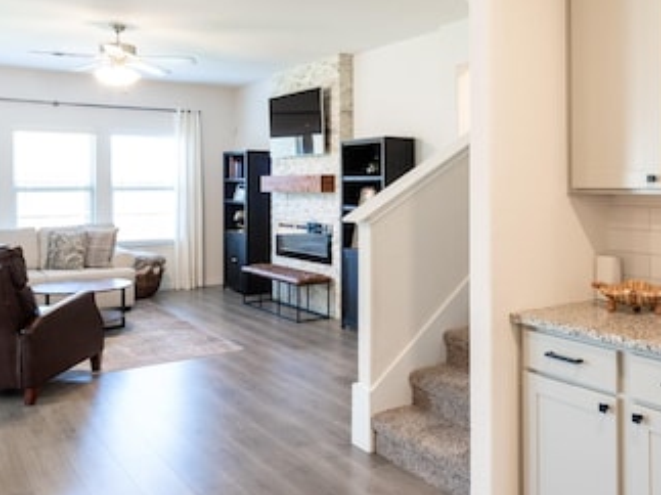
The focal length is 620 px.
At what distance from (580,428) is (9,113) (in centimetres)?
766

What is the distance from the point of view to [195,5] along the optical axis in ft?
15.7

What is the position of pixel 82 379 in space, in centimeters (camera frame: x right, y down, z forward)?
(-178, 94, 494)

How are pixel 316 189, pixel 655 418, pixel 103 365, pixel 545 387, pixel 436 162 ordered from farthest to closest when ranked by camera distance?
pixel 316 189, pixel 103 365, pixel 436 162, pixel 545 387, pixel 655 418

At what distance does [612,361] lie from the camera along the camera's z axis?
2.07m

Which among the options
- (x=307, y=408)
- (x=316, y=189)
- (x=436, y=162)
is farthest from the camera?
(x=316, y=189)

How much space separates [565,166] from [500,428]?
1093 mm

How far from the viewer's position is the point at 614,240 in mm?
2684

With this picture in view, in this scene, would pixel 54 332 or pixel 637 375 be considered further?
pixel 54 332

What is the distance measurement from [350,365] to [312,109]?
10.3 feet

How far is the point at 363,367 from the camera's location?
346cm

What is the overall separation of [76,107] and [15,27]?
256cm

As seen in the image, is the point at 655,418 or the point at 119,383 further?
the point at 119,383

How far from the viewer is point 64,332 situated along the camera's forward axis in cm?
465

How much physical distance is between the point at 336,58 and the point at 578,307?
481 centimetres

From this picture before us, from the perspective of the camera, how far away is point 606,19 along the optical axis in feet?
7.57

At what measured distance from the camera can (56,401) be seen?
4.49 meters

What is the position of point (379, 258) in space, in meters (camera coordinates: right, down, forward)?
(0.28, 0.05, 3.38)

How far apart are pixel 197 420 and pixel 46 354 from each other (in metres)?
1.24

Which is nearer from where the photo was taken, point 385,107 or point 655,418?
point 655,418

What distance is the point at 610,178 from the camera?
2.37 m

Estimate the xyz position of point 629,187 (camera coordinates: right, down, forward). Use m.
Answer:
(1.17, -0.24, 2.31)

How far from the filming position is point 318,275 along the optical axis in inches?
264
